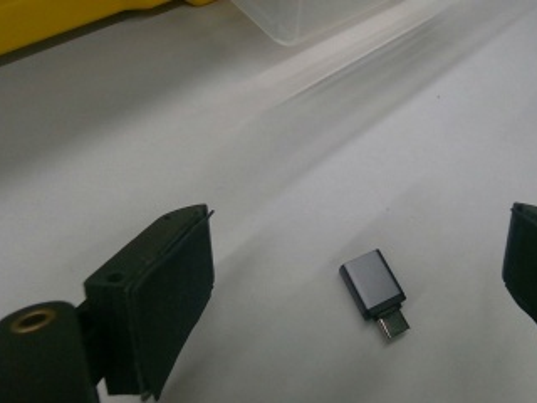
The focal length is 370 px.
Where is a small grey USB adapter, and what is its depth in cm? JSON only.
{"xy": [366, 272], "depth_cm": 11.6}
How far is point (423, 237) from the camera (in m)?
0.131
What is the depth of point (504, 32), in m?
0.195
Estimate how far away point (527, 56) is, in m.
0.188
